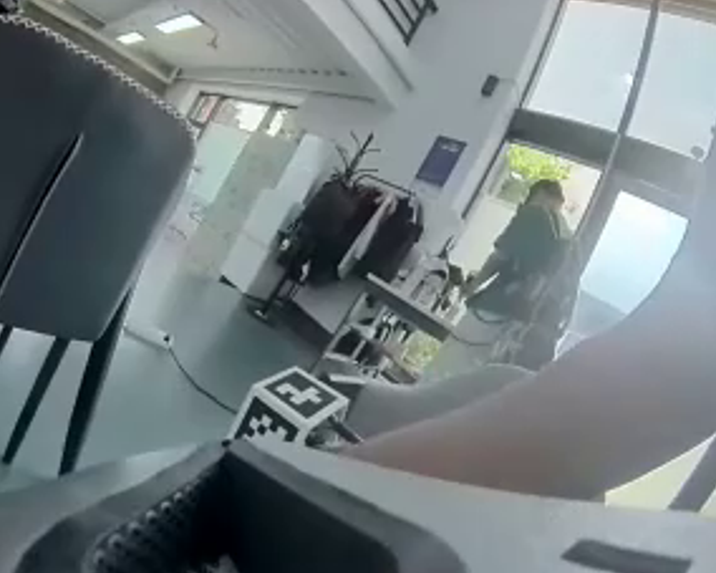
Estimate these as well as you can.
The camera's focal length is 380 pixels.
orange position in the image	can't see any orange
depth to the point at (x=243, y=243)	3.59m
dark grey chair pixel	(x=3, y=183)
